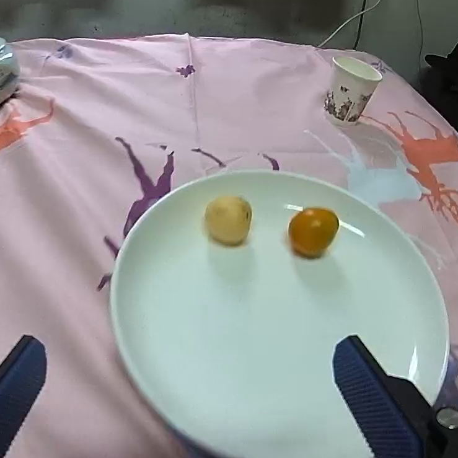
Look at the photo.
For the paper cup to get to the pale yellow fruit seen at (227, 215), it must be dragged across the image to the left.
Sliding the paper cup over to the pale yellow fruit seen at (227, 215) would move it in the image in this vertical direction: down.
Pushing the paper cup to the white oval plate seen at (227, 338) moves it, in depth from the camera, closer
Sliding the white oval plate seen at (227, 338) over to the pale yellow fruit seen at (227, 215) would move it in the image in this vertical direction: up.
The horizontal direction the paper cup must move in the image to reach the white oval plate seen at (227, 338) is left.
